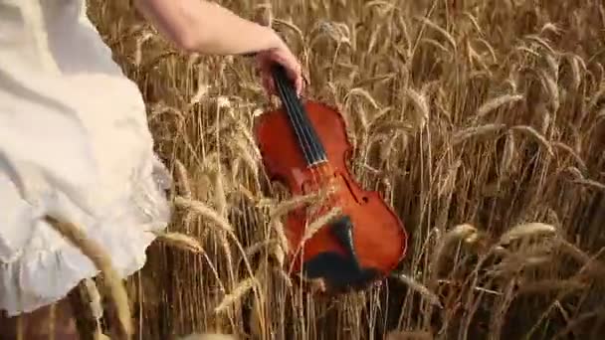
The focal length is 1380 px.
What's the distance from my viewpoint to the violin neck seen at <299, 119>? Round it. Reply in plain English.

The depth is 2.5 m.

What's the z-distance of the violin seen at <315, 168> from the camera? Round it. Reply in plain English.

The violin seen at <315, 168> sits about 2.5 m away.

